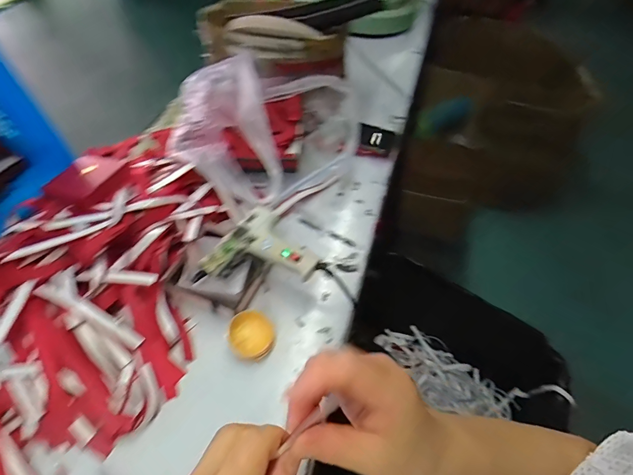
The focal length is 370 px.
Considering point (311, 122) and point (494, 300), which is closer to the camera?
point (311, 122)

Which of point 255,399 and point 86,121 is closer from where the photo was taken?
point 255,399

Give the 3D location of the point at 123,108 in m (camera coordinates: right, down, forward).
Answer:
(-0.404, -0.270, 0.776)

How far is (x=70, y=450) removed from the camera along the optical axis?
372 millimetres

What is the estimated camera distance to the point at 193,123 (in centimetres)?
50.3

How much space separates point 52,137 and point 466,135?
3.324ft

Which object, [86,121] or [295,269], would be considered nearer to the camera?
[295,269]

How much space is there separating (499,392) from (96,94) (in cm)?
110.2

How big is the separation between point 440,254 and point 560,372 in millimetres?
464

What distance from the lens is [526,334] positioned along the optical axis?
2.647 feet

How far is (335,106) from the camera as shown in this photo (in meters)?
0.623

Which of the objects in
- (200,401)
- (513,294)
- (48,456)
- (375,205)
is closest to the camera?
(48,456)

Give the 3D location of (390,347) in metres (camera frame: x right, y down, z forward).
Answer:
(0.191, 0.282, 0.948)

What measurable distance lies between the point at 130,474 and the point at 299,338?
8.52 inches

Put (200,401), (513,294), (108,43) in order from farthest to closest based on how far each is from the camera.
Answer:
1. (513,294)
2. (108,43)
3. (200,401)

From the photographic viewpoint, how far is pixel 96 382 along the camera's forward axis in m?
0.399

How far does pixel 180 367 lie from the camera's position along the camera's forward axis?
0.423 metres

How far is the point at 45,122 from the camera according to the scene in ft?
1.694

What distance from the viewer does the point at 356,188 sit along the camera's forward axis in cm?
59.3

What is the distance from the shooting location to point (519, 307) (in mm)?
1258

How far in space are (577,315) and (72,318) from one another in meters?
1.405

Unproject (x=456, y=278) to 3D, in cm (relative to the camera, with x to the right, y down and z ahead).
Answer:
(46.2, 13.4, 122.3)

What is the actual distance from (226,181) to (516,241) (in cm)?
94.5
